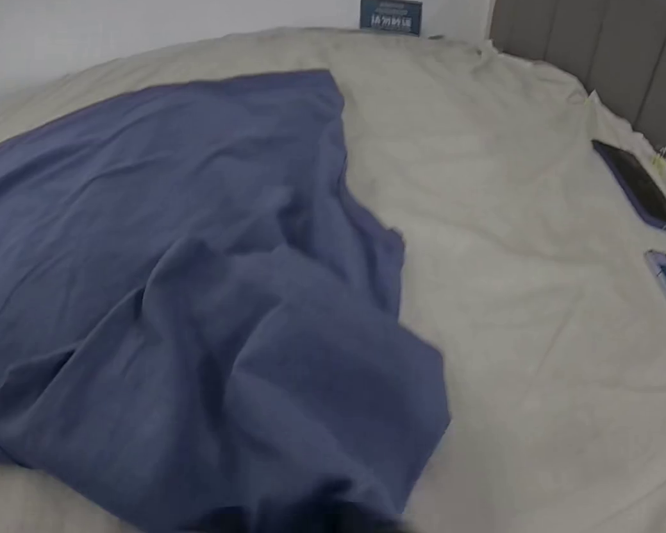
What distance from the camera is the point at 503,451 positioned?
0.450ft

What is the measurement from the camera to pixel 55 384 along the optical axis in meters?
0.134

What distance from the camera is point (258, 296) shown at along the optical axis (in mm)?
168

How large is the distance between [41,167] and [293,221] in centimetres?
28.6

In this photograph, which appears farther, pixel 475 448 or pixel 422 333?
pixel 422 333

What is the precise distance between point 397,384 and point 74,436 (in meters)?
0.147

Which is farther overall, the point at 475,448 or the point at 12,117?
the point at 12,117

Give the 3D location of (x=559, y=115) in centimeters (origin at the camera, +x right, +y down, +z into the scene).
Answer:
(32.7, -23.5, 44.8)

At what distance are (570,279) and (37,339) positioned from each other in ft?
1.096

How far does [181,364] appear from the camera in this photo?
14.7cm

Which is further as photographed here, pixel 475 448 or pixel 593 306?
pixel 593 306

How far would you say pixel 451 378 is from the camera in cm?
16.2

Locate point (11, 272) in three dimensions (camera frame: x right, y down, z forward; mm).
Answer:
(-226, -10, 193)

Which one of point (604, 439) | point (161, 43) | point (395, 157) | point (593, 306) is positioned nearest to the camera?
point (604, 439)

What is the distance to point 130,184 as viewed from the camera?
0.257 metres

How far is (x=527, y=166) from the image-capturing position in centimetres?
31.5

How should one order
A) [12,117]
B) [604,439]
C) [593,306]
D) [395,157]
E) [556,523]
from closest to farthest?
1. [556,523]
2. [604,439]
3. [593,306]
4. [395,157]
5. [12,117]

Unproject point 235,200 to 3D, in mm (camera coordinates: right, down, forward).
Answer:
(-63, -46, 237)

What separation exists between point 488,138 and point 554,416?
28.8 cm

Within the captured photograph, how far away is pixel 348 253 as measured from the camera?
7.93 inches

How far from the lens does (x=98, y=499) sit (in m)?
0.106

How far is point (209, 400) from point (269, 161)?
0.615ft

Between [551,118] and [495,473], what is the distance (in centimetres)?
47.8
